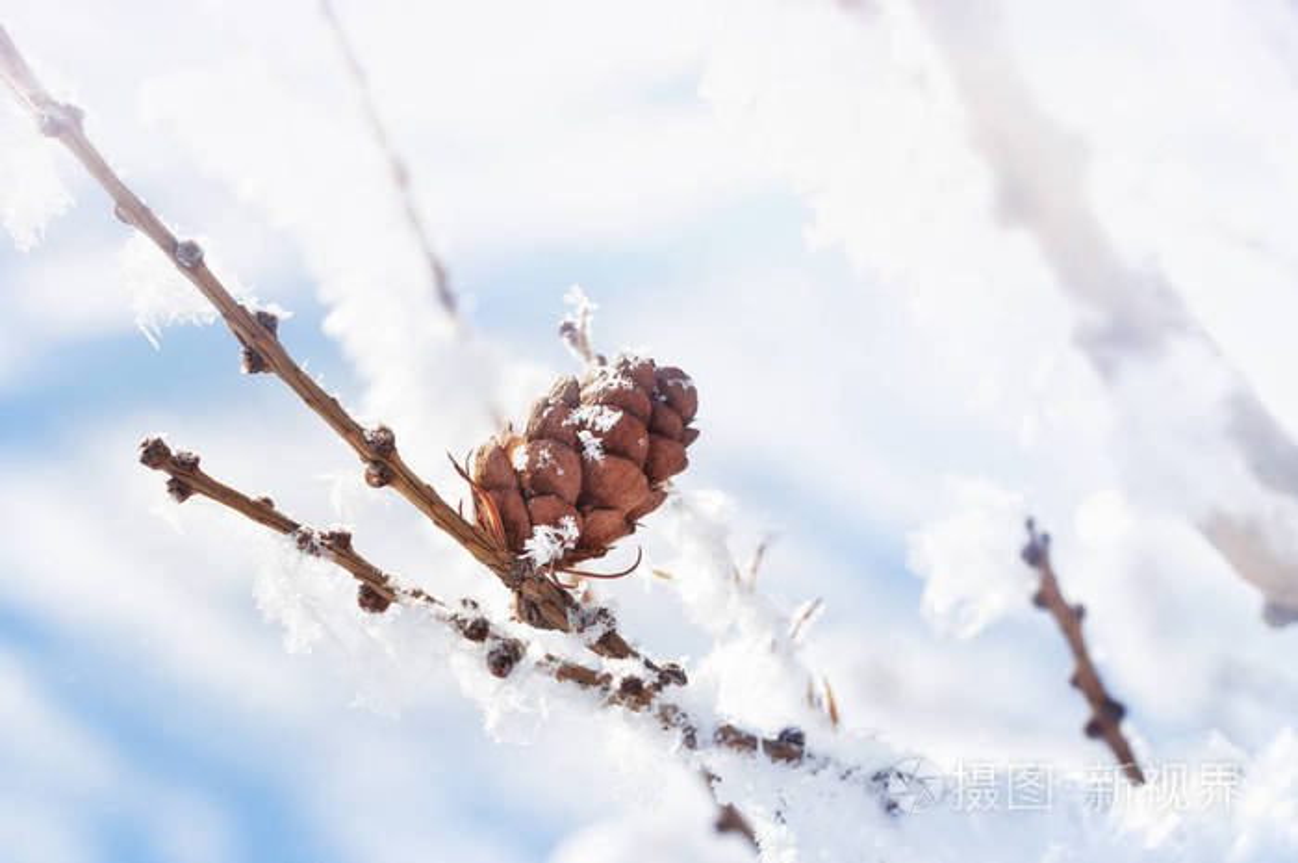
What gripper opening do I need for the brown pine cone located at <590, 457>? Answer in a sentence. I'd say 1.9 cm.
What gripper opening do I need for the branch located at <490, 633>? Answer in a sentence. I'd say 0.5 cm.
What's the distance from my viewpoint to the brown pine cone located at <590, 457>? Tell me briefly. About 14.3 cm from the camera.
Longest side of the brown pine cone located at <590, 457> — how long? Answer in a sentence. I'd guess 3.1 cm.
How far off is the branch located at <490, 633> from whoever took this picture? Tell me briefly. 14.7 cm or so.
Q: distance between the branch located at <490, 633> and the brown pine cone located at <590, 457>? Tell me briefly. Somewhere around 2.5 cm.
